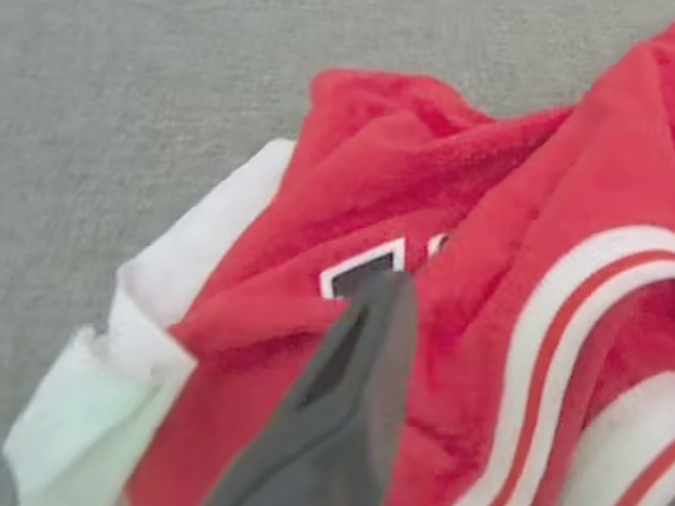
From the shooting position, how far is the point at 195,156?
0.932 feet

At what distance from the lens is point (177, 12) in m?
0.34

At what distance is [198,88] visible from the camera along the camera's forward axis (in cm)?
30.7

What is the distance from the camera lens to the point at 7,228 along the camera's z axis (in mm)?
271

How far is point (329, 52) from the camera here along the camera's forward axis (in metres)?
0.32

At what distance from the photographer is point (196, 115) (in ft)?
0.97

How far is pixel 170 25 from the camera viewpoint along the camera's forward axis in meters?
0.34
